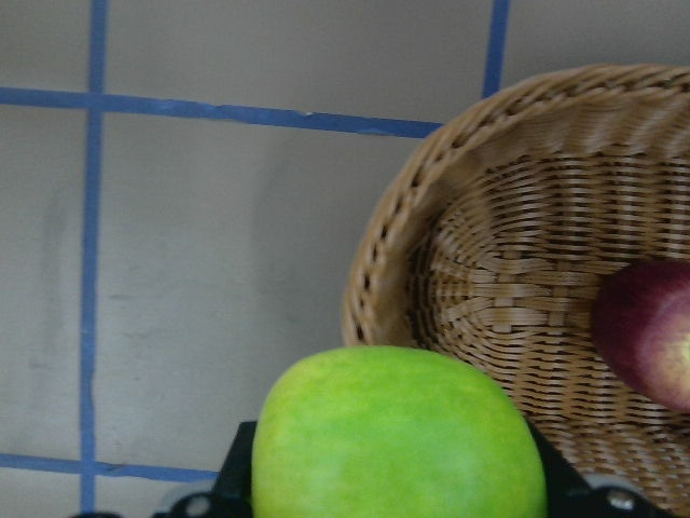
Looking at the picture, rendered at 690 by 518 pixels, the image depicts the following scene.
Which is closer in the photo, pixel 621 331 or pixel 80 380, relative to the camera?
pixel 621 331

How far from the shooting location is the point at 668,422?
1.032 feet

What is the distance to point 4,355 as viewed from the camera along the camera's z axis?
324 millimetres

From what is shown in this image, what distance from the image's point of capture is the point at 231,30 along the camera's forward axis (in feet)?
0.966

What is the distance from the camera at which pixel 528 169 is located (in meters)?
0.293

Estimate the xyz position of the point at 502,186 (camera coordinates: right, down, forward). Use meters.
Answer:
(0.092, -0.043, 0.295)

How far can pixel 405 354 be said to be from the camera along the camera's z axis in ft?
0.445

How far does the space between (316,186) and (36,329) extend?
203 mm

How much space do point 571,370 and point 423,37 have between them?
0.222m

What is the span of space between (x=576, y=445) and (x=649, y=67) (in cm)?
21.6

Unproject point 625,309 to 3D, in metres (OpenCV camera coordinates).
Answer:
(0.149, 0.027, 0.268)

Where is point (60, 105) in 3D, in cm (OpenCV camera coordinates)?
(-17.2, -9.3, 30.1)

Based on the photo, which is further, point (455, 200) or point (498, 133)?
point (455, 200)

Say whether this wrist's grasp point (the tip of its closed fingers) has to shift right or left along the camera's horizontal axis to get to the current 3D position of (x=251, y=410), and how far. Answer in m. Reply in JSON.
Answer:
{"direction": "left", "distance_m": 0.075}

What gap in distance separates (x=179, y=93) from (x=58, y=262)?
13.1 centimetres

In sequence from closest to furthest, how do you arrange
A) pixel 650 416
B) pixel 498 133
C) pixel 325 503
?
pixel 325 503 < pixel 498 133 < pixel 650 416

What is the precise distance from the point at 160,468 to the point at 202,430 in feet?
0.134

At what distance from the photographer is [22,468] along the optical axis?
0.337 metres

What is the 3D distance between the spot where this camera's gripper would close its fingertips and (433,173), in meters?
0.126

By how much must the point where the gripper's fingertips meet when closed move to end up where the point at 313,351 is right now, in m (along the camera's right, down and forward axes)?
(-0.034, 0.002, 0.162)

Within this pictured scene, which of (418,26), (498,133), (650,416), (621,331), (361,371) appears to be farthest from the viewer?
(650,416)

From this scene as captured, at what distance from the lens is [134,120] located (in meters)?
0.302

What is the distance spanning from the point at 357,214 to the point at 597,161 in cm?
14.4

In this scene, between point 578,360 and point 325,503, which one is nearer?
point 325,503

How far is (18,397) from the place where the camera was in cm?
32.9

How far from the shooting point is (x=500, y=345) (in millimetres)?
311

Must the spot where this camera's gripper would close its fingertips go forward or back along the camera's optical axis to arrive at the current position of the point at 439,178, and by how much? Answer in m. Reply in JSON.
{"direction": "forward", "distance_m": 0.084}
